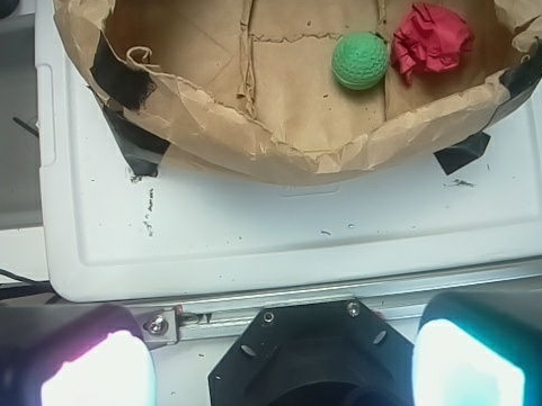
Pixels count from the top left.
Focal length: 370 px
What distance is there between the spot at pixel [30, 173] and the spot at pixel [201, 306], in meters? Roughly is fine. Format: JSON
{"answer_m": 0.18}
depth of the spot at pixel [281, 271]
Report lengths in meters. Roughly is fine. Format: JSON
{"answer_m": 0.28}
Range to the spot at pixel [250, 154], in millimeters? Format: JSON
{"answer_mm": 154}
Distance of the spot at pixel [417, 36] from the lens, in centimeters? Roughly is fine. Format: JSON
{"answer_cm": 25}
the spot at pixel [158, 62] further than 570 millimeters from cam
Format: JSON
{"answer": false}
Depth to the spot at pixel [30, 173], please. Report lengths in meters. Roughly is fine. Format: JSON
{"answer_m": 0.29}
